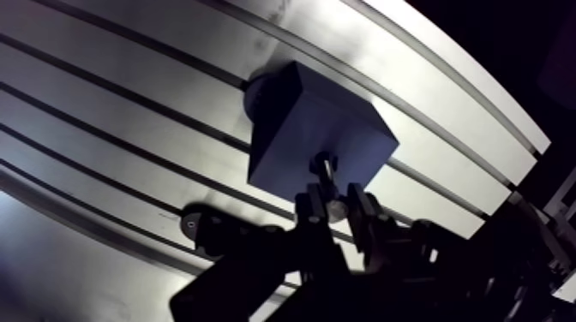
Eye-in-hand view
[request] Let me know the depth of pixel [344, 230].
a) 339mm
b) 1058mm
c) 599mm
d) 1867mm
[reply] a) 339mm
[request] what is distance of pixel [329, 139] to the camera
a) 299mm
b) 202mm
[reply] b) 202mm
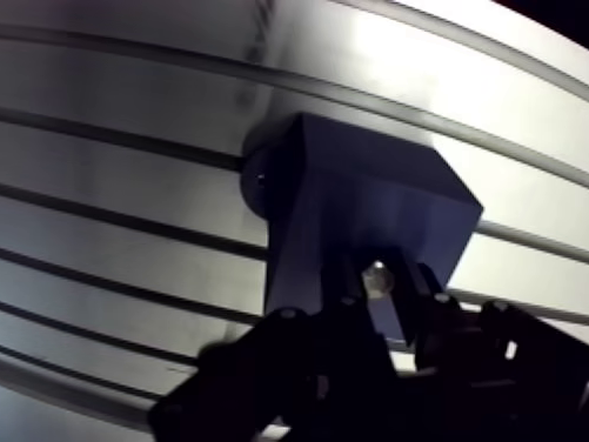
[request] Let me know the depth of pixel [169, 80].
a) 780mm
b) 218mm
c) 412mm
[reply] b) 218mm
[request] what is distance of pixel [133, 293] to the camera
a) 279mm
b) 477mm
[reply] a) 279mm
